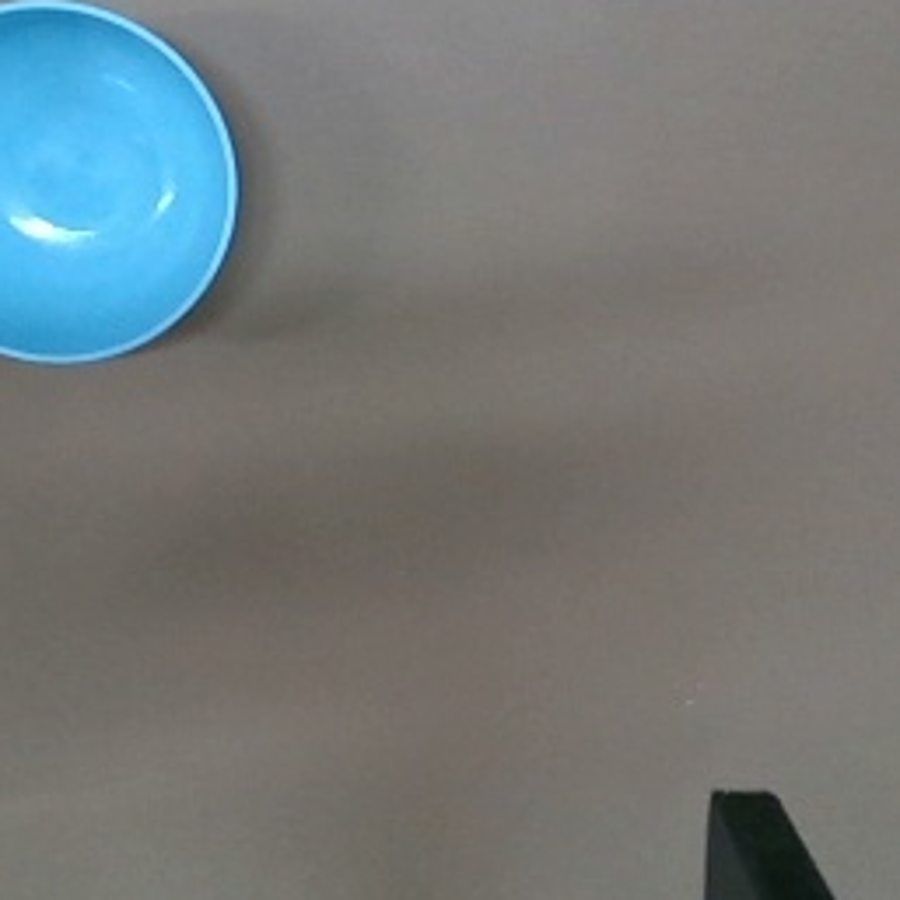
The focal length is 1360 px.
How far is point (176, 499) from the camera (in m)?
0.583
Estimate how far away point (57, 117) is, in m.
0.536
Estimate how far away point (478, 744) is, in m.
0.614
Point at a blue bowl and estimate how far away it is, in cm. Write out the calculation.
Pixel: (50, 152)
Opposite edges: (52, 1), (52, 362)
Span in the image = 362 - 1 = 361 px
True span ≈ 13.4 cm
Distance = focal length × true span / span in the image = 1360 × 13.4 / 361 = 50.5 cm
